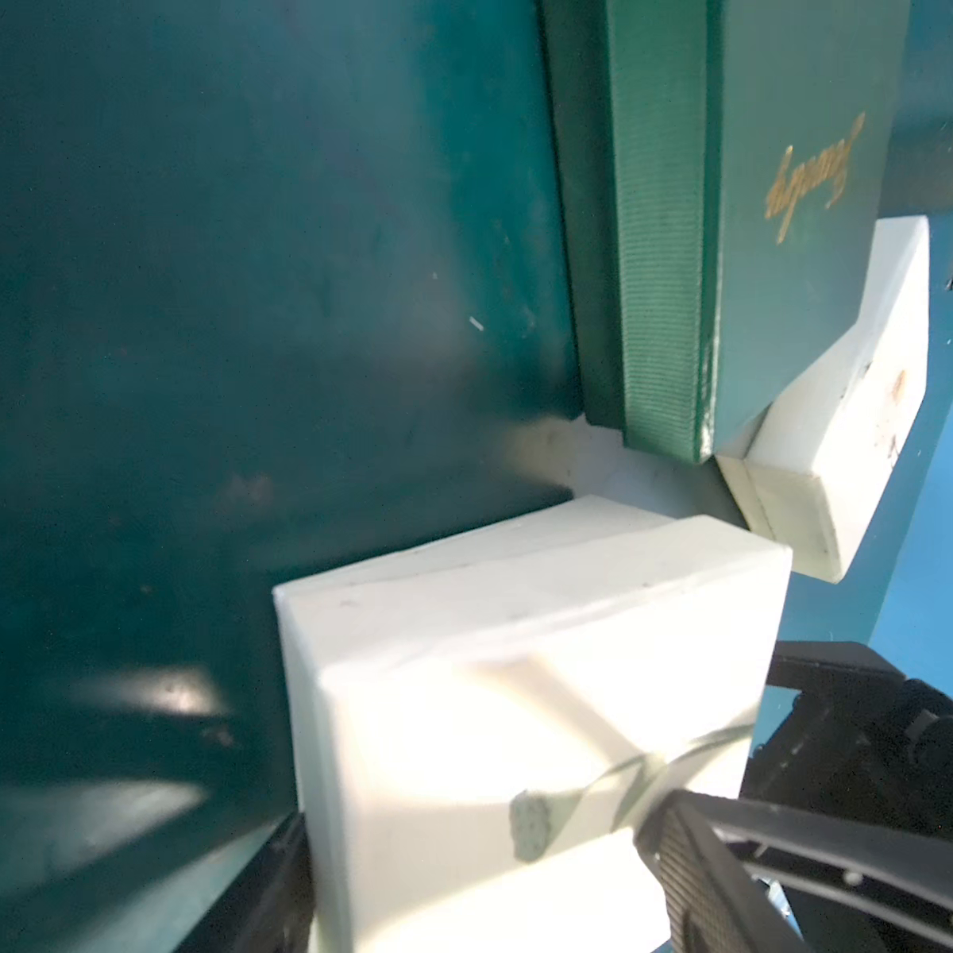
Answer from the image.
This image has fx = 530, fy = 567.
the white box at (526,673) distance (gripper tips) (centimeters): 3.4
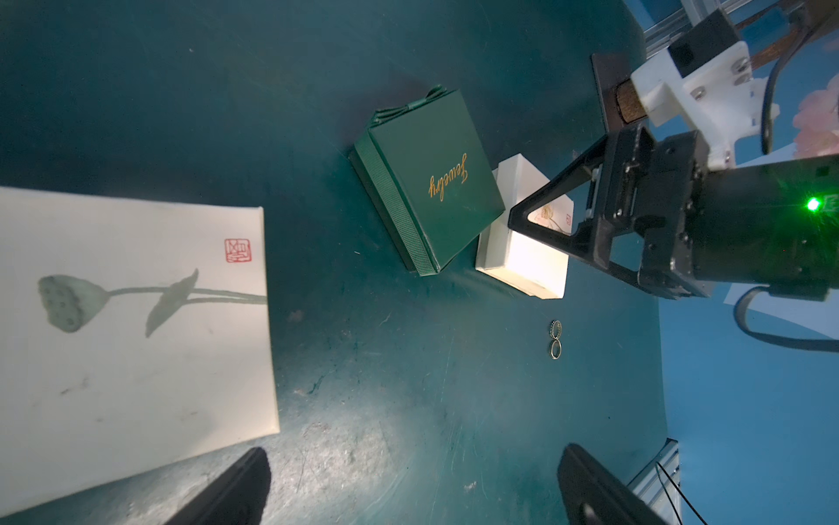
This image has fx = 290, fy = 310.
the small white box at (514,257) distance (gripper tips) (centimeters): 15.9
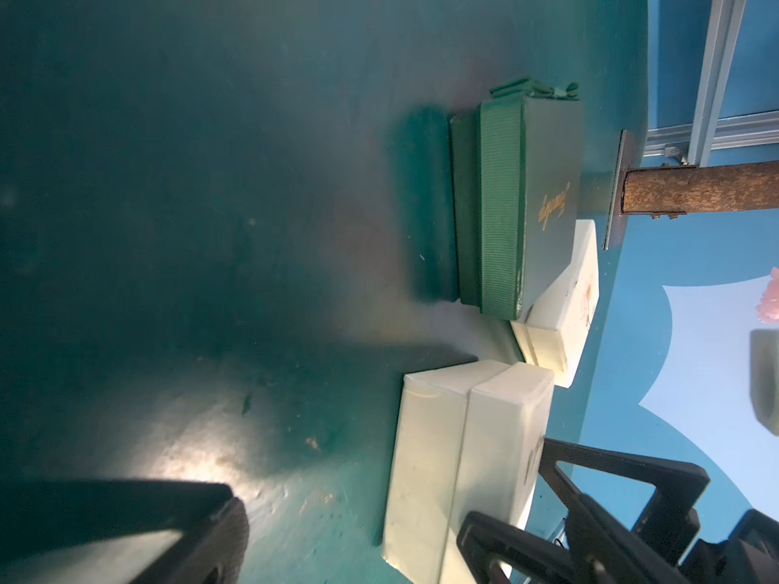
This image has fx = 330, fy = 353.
the small white box at (552,333) distance (gripper tips) (centimeters): 14.5
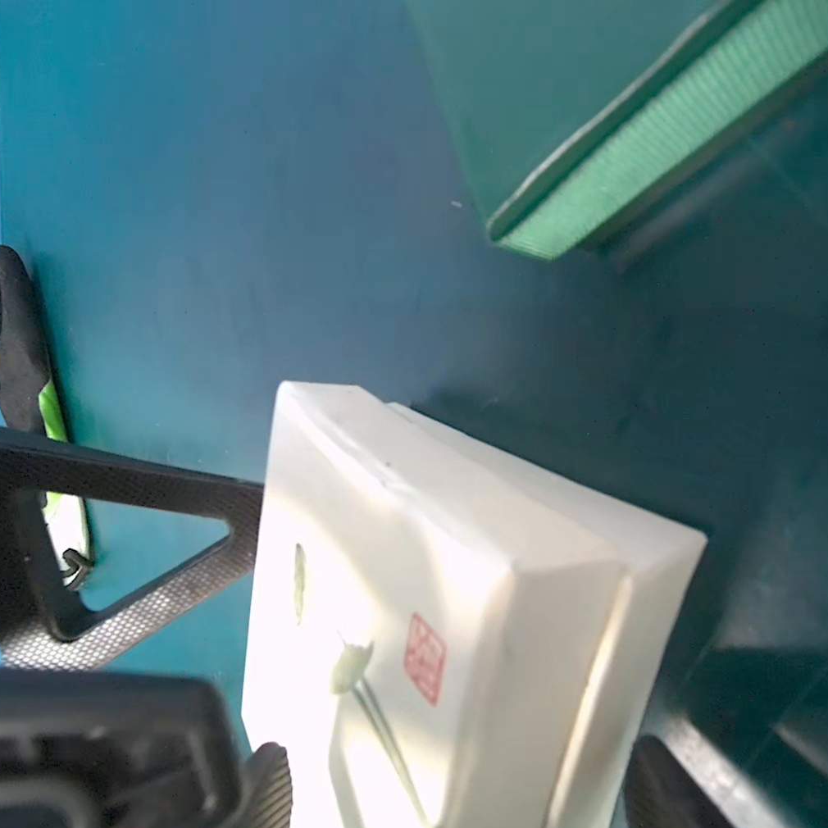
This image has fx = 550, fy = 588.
the plain white box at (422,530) distance (gripper tips) (centimeters): 4.7
